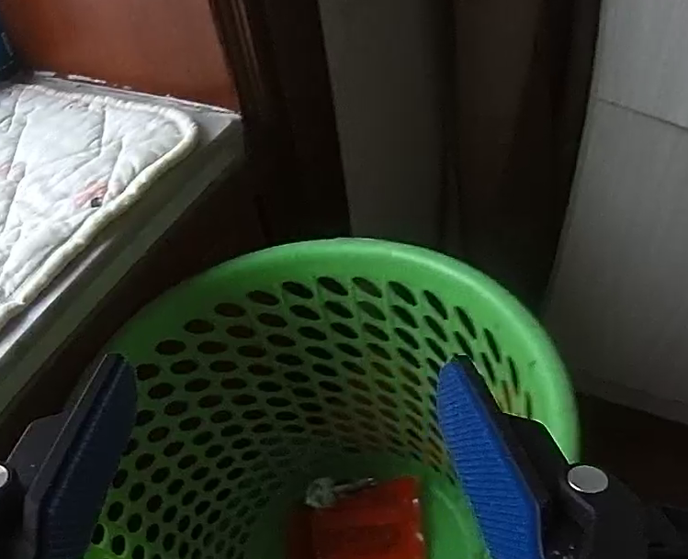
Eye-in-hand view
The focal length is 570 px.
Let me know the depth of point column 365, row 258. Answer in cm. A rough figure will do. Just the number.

34

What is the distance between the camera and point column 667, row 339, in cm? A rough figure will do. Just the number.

62

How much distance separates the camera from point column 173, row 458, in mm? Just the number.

365

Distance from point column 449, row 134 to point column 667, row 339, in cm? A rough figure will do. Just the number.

39

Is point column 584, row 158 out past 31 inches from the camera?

no

